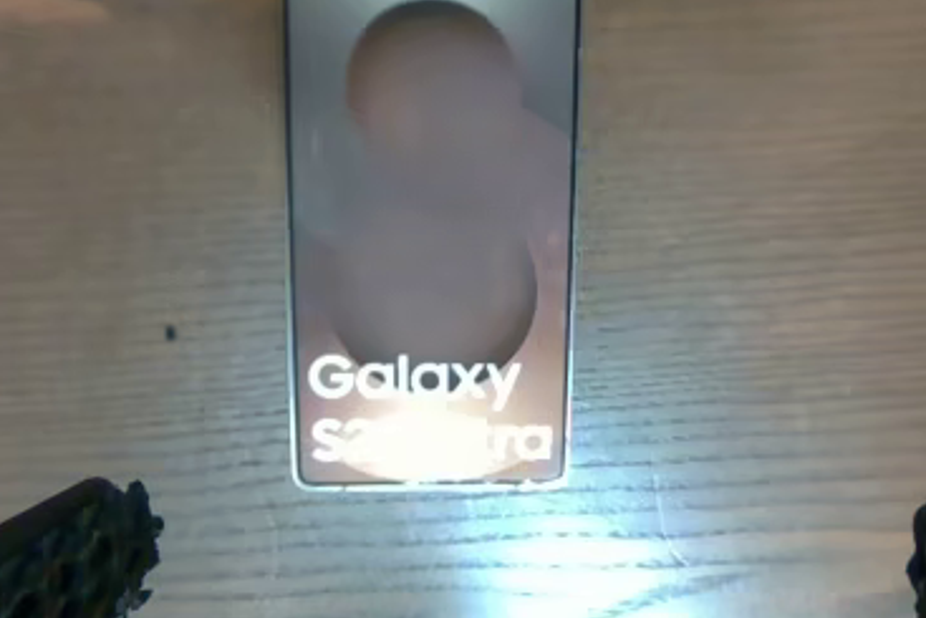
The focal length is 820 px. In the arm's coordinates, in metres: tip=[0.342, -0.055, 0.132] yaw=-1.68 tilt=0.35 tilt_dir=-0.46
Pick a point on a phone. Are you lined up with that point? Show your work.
Phone: at (432, 165)
Going straight down, the gripper lands at: (470, 300)
Error right in the picture ≈ -0.010 m
Error up in the picture ≈ 0.037 m
Picture right, in the arm's axes = (cos(yaw), sin(yaw)) = (cos(-1.68), sin(-1.68)) = (-0.109, -0.994)
Picture up, in the arm's axes = (-sin(yaw), cos(yaw)) = (0.994, -0.109)
Move = error right · picture right + error up · picture up = -0.010 · (-0.109, -0.994) + 0.037 · (0.994, -0.109) = (0.038, 0.006) m
New position = tip + move = (0.342, -0.055) + (0.038, 0.006) = (0.380, -0.049) m
Distance to move = √(0.038² + 0.006²) = 0.038 m
Lined up (within 0.02 m)? 0.038 ≥ 0.02, so no
